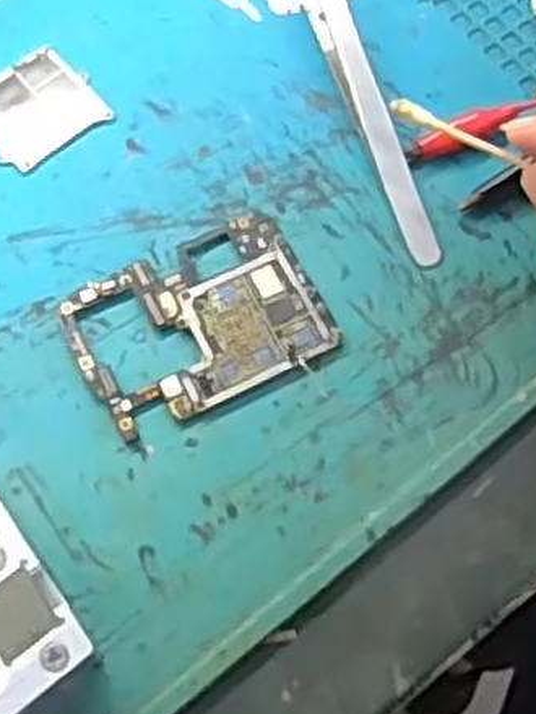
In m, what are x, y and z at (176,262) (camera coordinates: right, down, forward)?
(-0.027, -0.028, 0.294)

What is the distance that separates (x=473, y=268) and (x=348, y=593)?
3.92 inches

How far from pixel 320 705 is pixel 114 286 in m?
0.12

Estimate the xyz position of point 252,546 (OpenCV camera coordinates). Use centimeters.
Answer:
(-0.4, 4.8, 27.2)

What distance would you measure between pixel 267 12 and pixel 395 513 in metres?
0.17

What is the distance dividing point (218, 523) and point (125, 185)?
10.3cm

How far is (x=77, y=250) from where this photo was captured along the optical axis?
293 mm

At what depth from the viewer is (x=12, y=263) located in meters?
0.29

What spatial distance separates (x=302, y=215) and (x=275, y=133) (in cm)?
3.0

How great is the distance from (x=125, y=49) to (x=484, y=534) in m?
0.18

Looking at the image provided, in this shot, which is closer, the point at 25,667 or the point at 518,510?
the point at 25,667

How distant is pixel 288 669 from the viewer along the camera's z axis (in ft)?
0.87

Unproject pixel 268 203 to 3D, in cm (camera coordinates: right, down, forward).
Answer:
(0.0, -4.6, 30.3)

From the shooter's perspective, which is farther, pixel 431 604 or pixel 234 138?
pixel 234 138

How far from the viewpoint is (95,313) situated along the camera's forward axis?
0.29 meters

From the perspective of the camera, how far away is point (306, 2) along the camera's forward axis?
32.5 centimetres

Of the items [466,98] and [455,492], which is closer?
[455,492]

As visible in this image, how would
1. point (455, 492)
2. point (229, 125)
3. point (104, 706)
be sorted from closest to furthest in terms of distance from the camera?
1. point (104, 706)
2. point (455, 492)
3. point (229, 125)

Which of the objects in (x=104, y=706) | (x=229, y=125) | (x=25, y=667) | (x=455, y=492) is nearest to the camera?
(x=25, y=667)

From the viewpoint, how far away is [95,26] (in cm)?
31.7

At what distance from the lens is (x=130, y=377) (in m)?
0.28

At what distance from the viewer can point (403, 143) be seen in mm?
309

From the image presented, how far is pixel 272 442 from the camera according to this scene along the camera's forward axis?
0.922 ft
